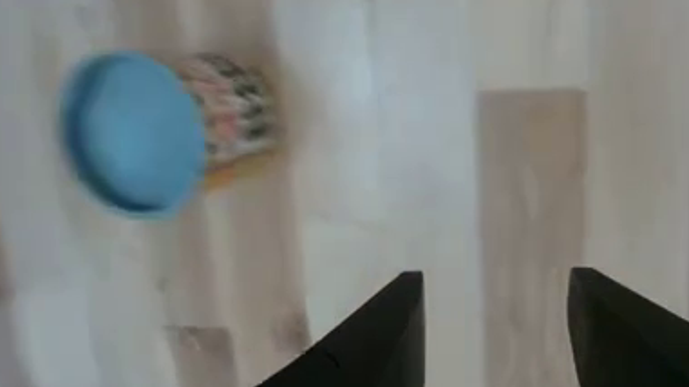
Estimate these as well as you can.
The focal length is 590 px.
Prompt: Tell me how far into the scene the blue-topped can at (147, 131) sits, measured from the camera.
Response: approximately 24.2cm

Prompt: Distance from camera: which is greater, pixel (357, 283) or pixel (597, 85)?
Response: pixel (357, 283)

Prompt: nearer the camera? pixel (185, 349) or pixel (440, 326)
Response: pixel (440, 326)

